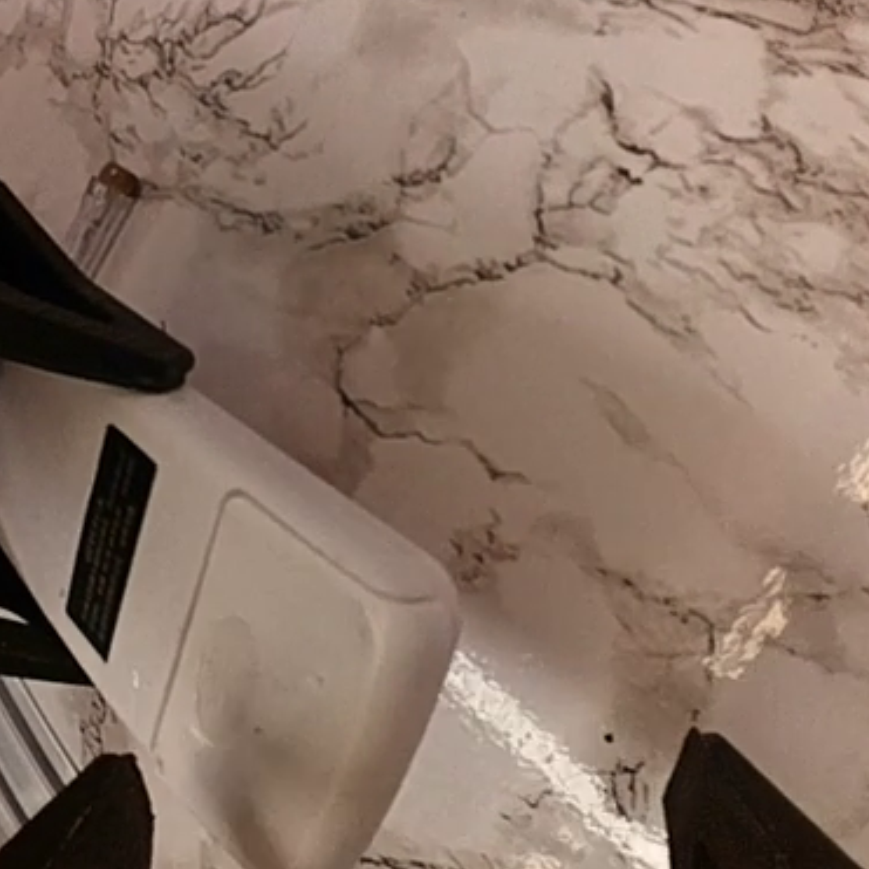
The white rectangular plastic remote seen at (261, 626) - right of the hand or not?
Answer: No
